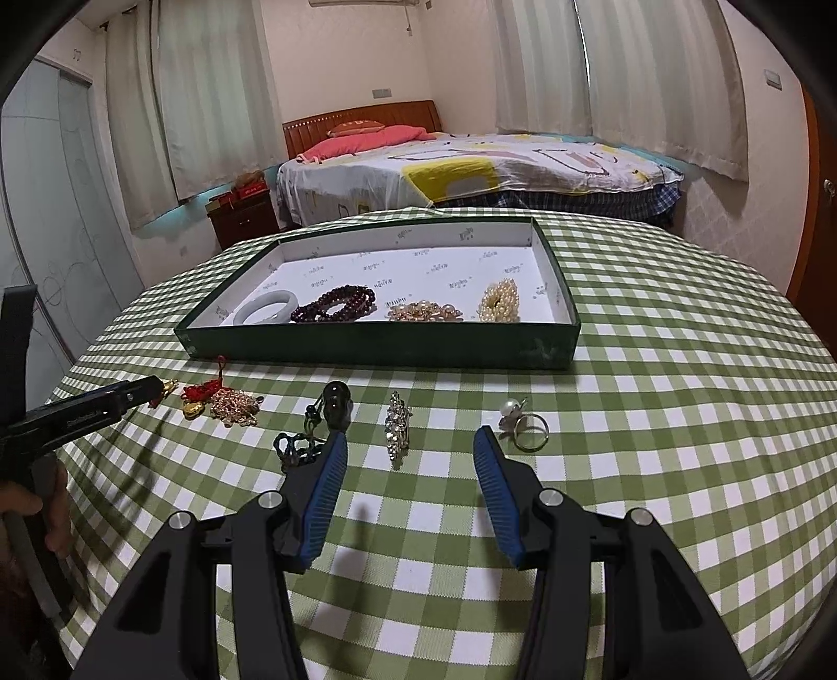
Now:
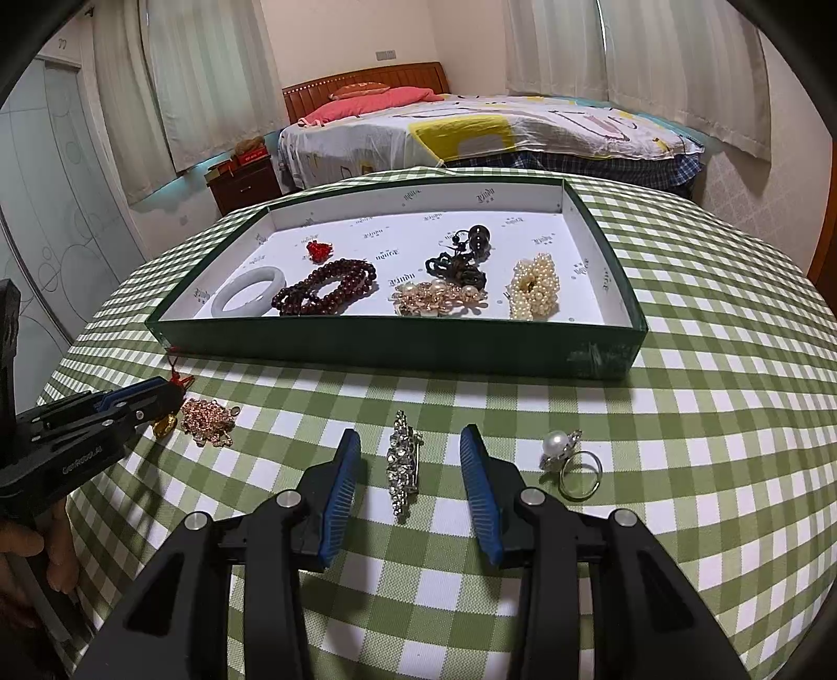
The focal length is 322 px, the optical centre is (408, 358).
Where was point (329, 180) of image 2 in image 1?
[327, 217]
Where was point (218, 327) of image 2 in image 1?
[243, 333]
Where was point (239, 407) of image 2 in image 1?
[263, 396]
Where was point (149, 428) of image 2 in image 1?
[177, 415]
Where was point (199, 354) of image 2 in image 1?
[223, 359]
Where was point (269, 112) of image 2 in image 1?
[270, 147]
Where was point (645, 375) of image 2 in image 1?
[590, 366]
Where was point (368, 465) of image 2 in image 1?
[370, 431]
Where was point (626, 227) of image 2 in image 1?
[588, 255]
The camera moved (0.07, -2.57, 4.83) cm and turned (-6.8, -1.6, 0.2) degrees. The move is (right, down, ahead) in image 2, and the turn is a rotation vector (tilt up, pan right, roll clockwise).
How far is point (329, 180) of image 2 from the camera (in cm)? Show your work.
In image 1: (327, 217)
Lens distortion: too large to triangulate
Estimated depth ~ 101.3 cm
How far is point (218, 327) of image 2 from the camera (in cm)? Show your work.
In image 1: (243, 333)
Lens distortion: too large to triangulate
Estimated depth ~ 16.9 cm
